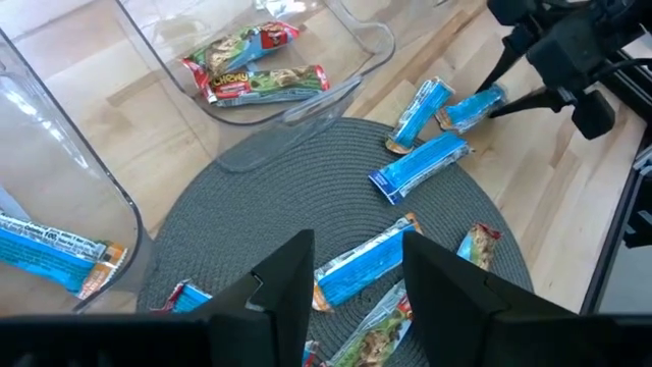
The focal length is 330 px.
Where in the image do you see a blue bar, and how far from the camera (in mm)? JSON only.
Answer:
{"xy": [362, 267], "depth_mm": 290}

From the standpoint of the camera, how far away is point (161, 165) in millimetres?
289

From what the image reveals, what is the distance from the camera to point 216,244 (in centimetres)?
27.9

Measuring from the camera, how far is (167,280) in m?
0.260

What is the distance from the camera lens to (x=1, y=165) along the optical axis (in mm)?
255

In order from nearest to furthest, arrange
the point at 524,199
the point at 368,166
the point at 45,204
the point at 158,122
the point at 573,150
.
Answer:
1. the point at 45,204
2. the point at 158,122
3. the point at 368,166
4. the point at 524,199
5. the point at 573,150

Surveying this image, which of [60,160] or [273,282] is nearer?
[273,282]

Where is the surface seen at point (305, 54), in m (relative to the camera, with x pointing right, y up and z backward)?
(-0.027, 0.150, -0.376)

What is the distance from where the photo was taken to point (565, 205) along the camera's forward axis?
40.8cm

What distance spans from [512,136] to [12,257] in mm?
508

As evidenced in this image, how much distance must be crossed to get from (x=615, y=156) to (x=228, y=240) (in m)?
0.538

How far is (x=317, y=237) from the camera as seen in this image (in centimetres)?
30.6

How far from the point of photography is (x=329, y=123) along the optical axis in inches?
13.86

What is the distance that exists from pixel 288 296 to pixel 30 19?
39.4cm

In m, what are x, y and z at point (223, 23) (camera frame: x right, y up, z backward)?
(-0.115, 0.177, -0.358)

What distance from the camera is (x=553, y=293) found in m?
0.358

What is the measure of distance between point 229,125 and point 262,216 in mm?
96

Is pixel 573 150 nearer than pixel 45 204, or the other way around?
pixel 45 204
